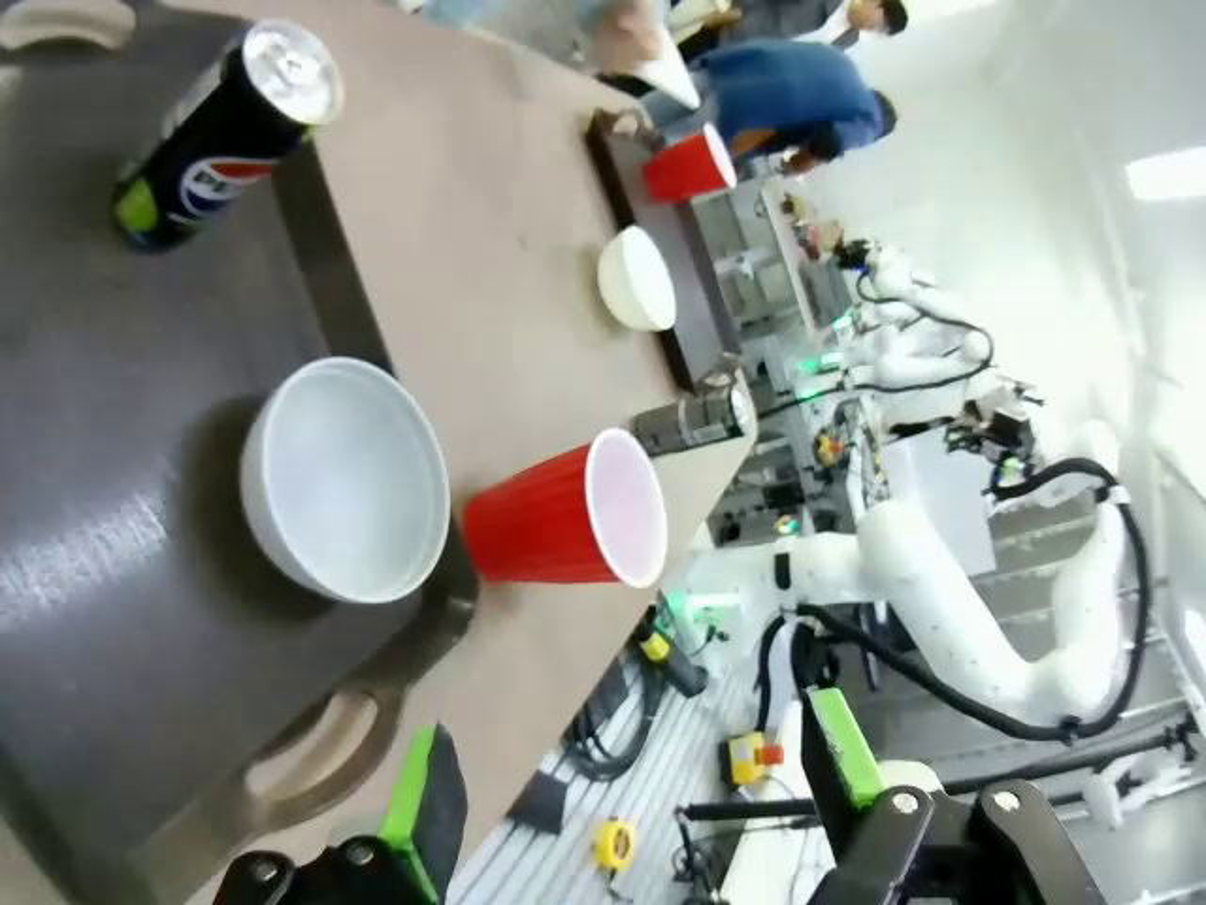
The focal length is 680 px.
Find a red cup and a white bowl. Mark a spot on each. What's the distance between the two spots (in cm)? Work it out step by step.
Red cup: at (575, 519), depth ≈ 37.2 cm
White bowl: at (342, 476), depth ≈ 32.2 cm
Difference across the image ≈ 11.7 cm
Depth difference = 37.2 − 32.2 = 5.0 cm
Total distance = √(difference across the image² + depth difference²) = √(11.7² + 5.0²) = 12.7 cm
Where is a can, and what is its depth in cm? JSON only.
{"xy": [274, 85], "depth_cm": 20.1}
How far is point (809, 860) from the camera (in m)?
1.116
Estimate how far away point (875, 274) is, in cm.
230.4
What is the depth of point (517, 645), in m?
0.452
